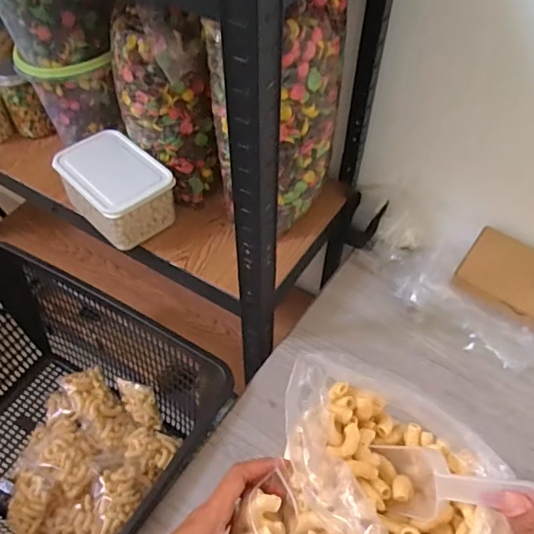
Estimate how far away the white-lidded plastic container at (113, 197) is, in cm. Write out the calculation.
Edges: (71, 144), (164, 230)
Actual span ≈ 20.5 cm
Span in pixels = √((164 − 71)² + (230 − 144)²) = 127 px
Focal length ≈ 500 px
Distance from the camera = focal length × actual span ÷ span in pixels = 500 × 20.5 ÷ 127 = 80.7 cm
